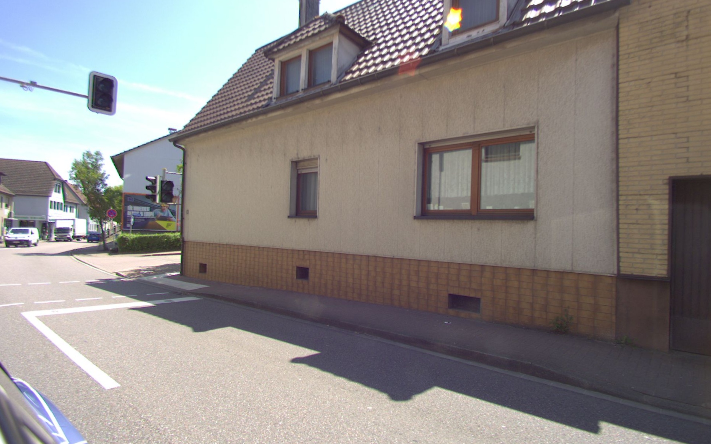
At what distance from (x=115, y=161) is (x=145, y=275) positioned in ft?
68.1

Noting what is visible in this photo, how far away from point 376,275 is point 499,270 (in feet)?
8.14

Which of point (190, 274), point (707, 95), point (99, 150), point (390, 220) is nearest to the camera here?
point (707, 95)

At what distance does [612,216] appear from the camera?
518cm

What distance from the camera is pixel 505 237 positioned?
606 cm

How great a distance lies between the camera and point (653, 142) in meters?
4.87

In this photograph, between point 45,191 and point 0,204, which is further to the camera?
point 45,191

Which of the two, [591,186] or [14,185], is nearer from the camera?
[591,186]

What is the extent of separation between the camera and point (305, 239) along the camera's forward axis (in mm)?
9033

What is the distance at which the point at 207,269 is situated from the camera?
39.0 feet

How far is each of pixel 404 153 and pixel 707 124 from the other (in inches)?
167

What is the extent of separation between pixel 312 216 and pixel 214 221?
434cm

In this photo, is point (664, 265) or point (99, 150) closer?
point (664, 265)

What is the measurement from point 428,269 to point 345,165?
2889mm

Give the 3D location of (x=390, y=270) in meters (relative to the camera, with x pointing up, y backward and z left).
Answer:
(-0.92, -7.46, -0.68)

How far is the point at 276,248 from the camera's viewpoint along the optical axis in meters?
9.78

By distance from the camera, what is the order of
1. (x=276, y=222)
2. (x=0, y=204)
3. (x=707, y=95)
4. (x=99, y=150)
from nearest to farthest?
(x=707, y=95) → (x=276, y=222) → (x=99, y=150) → (x=0, y=204)

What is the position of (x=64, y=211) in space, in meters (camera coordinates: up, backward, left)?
(1.75, -64.88, 50.58)

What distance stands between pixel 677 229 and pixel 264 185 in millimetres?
8417

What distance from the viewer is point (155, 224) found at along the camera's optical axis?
29.1 metres

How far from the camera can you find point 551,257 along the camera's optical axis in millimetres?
5596

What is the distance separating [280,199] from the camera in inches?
381

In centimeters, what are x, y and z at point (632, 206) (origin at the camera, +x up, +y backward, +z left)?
(19, -496, -357)
